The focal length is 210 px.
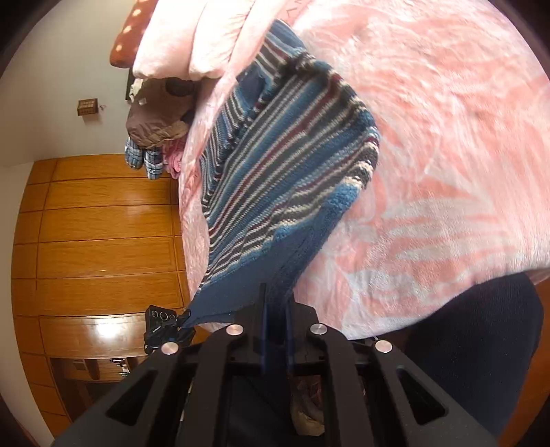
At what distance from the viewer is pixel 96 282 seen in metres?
1.470

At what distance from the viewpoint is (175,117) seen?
82.3cm

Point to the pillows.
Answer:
(189, 36)

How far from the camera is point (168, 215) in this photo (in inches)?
82.79

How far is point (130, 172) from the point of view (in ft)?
6.511

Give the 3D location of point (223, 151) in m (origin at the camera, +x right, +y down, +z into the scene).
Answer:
(-0.120, -0.192, 0.452)

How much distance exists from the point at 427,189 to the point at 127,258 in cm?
227.1

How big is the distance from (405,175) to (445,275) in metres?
0.102

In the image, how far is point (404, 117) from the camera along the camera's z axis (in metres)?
0.161

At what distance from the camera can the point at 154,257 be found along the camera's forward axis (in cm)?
188.9

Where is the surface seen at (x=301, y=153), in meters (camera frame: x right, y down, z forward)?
(0.037, -0.109, 0.270)

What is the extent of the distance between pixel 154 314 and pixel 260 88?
1.858 feet

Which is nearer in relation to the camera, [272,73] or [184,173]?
[272,73]

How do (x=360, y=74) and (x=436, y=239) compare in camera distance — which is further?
(x=360, y=74)

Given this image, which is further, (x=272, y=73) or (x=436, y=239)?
(x=272, y=73)

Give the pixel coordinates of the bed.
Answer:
(447, 138)

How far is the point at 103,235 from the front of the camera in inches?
64.83

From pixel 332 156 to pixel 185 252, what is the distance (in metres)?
1.004

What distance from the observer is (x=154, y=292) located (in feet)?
5.827
